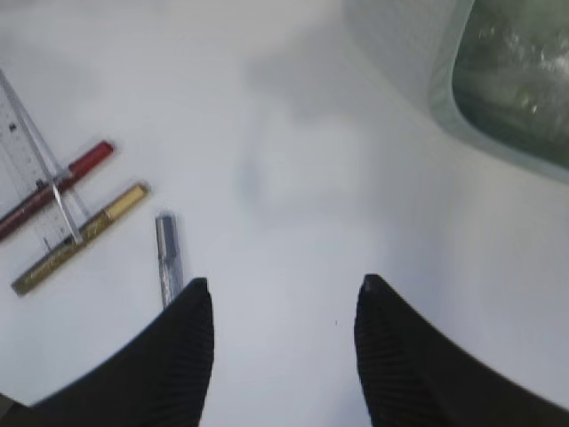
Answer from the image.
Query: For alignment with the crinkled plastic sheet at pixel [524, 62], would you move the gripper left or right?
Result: right
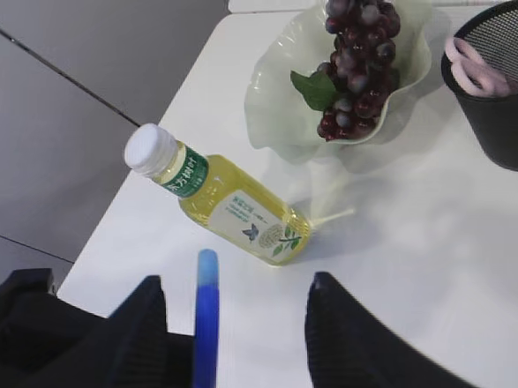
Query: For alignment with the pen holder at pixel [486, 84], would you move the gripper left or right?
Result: right
